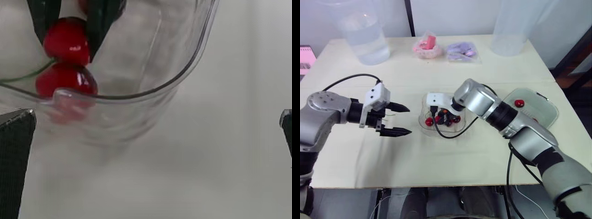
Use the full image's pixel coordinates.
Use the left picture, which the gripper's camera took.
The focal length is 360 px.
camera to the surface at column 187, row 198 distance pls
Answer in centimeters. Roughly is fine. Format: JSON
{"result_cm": 19}

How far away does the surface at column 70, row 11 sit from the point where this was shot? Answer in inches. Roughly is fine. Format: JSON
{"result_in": 9}

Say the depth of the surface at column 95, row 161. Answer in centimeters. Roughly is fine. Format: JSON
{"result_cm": 19}

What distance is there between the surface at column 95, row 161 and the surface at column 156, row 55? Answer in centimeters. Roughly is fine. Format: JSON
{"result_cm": 8}

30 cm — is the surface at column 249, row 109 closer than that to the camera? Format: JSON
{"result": true}

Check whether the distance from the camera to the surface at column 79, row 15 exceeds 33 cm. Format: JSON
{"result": false}

